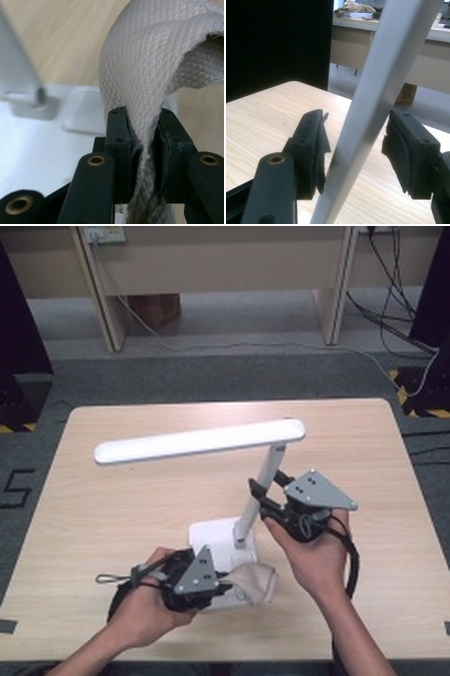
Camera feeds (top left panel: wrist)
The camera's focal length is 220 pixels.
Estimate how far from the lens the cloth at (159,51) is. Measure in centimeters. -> 8.8 cm
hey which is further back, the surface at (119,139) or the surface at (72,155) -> the surface at (72,155)
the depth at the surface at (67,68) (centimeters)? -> 24.5 cm
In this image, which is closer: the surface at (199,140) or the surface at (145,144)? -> the surface at (145,144)
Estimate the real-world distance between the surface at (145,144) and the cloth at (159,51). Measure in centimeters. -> 3.7 cm
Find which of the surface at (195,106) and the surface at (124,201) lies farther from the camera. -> the surface at (195,106)
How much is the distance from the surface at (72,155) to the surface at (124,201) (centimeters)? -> 10.5 cm
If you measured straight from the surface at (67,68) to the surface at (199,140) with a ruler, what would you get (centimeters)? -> 15.4 cm
